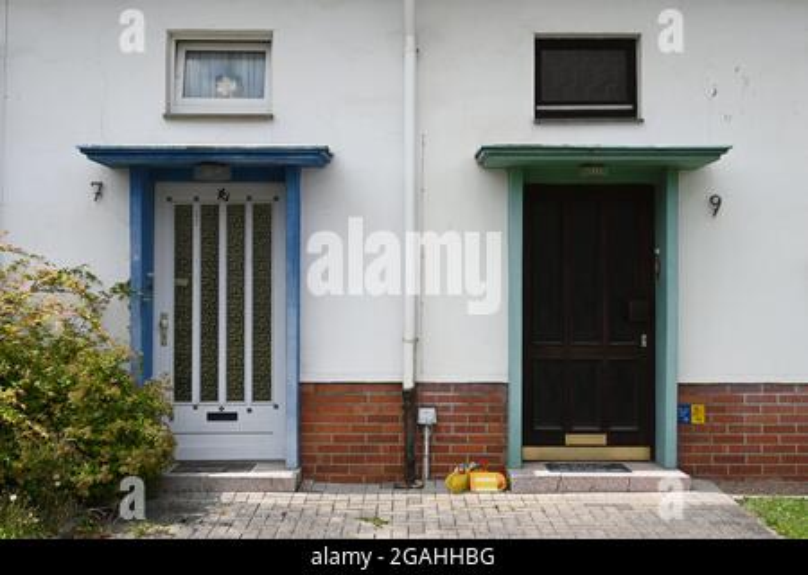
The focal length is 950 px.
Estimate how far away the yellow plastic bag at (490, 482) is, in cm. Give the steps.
Edges: (468, 481), (507, 481)
Actual size ≈ 30.9 cm
Size in pixels = 507 - 468 = 39 px
Distance = focal length × actual size / size in pixels = 950 × 30.9 / 39 = 752.7 cm
